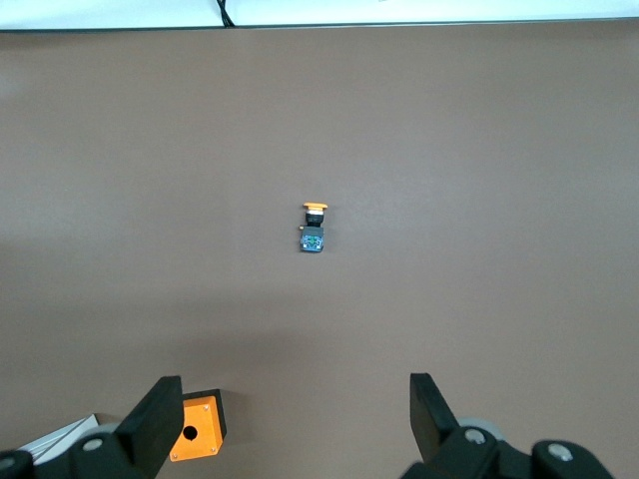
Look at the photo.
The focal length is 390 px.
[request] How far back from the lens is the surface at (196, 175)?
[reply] Approximately 63.2 centimetres.
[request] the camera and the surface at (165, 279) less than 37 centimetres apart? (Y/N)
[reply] N.
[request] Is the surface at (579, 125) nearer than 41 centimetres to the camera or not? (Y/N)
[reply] N.
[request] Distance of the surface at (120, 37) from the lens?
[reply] Approximately 63.2 centimetres.
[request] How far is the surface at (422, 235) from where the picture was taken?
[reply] Approximately 63.4 centimetres.
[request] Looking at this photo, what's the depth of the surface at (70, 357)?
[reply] Approximately 63.2 centimetres.
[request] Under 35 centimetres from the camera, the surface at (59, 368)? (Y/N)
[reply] N.
